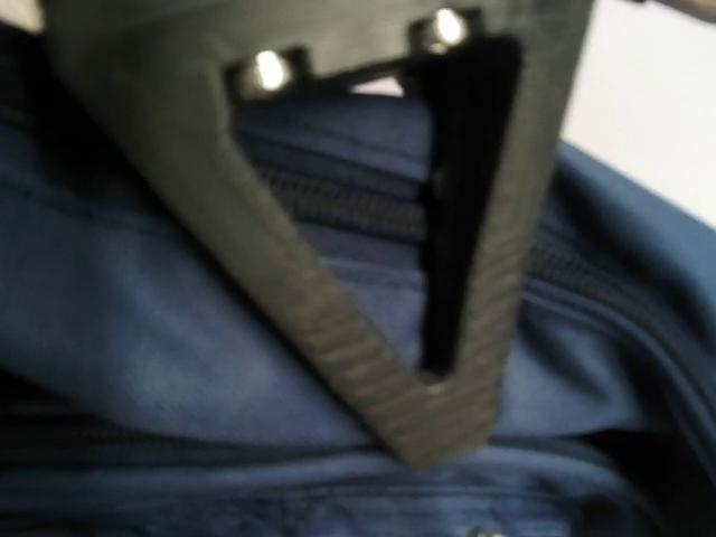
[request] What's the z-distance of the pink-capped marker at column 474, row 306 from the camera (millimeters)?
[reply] not in frame
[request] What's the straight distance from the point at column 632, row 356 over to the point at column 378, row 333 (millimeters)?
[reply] 46
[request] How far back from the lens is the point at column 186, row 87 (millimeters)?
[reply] 56
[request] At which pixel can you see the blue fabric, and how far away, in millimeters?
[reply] column 168, row 336, 77 mm
